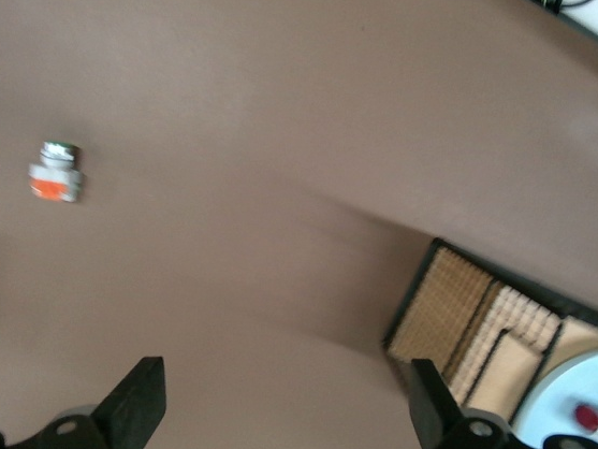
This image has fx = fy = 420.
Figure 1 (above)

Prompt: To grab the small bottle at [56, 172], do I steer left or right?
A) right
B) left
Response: B

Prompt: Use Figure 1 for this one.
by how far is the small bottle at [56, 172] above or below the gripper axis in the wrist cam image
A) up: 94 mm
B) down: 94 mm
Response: A

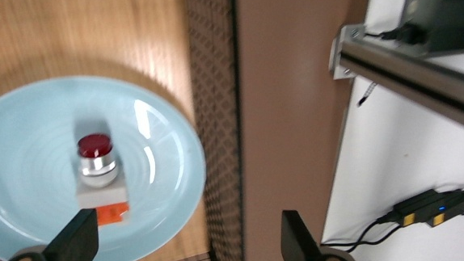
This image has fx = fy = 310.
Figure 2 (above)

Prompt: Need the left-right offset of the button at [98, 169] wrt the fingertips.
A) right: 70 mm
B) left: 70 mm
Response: B

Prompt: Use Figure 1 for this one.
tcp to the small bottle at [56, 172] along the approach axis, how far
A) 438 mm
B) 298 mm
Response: B

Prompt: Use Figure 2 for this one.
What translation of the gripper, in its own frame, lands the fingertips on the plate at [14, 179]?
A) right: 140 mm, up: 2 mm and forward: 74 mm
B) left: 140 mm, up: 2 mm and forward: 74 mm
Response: B

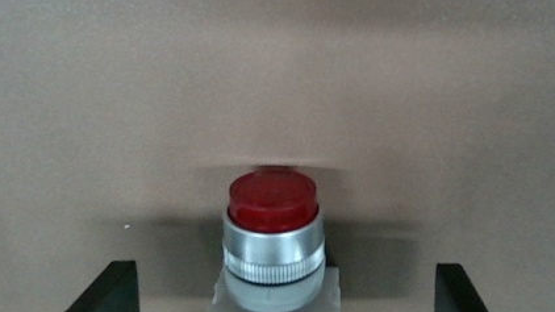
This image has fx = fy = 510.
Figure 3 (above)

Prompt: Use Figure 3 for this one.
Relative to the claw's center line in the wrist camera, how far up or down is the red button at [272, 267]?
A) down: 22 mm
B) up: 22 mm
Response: B

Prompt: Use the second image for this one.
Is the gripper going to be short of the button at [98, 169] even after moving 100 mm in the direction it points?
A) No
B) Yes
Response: A

